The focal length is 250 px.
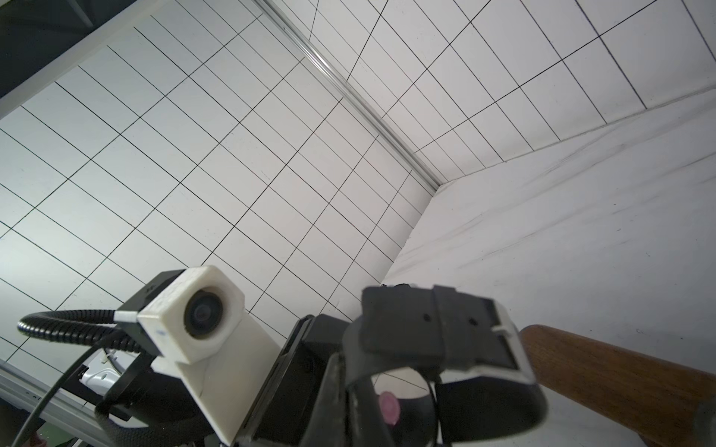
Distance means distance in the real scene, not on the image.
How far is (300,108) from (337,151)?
17.3 centimetres

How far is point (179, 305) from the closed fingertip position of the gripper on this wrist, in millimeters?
89

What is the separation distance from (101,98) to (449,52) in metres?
0.891

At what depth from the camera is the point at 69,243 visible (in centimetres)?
61.3

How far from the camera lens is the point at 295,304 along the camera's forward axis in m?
0.785

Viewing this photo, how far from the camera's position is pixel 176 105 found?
0.702 meters

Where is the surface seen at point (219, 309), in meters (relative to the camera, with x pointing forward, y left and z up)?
(0.134, 0.069, -0.043)

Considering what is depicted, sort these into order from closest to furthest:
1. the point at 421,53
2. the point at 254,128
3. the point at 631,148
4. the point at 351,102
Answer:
1. the point at 631,148
2. the point at 421,53
3. the point at 254,128
4. the point at 351,102

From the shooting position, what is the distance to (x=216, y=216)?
2.390ft

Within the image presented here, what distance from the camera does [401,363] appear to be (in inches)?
3.30

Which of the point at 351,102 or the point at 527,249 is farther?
the point at 351,102

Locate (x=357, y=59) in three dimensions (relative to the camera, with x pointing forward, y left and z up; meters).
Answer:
(0.782, -0.029, 0.479)

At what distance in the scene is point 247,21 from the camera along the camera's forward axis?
77.4cm

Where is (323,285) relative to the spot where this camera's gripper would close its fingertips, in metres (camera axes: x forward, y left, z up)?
(0.722, 0.083, -0.139)

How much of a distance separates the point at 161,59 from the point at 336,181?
0.581 meters

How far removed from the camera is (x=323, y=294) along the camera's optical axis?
81.8cm

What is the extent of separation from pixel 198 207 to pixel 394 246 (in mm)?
638

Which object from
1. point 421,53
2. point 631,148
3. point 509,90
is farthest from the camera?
point 421,53

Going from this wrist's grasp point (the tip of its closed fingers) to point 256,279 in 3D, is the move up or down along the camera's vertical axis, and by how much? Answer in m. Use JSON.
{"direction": "down", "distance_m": 0.106}

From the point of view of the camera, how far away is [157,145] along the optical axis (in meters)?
0.685

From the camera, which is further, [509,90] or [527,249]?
[509,90]

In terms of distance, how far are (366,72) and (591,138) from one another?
601 millimetres

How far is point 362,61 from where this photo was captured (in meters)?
0.785

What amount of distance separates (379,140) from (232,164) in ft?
1.642

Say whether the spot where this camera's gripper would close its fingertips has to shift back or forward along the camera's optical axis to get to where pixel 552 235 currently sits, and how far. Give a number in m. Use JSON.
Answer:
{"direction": "forward", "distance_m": 0.372}

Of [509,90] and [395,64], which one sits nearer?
[509,90]

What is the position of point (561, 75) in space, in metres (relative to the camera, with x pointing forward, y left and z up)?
(0.503, -0.430, 0.278)
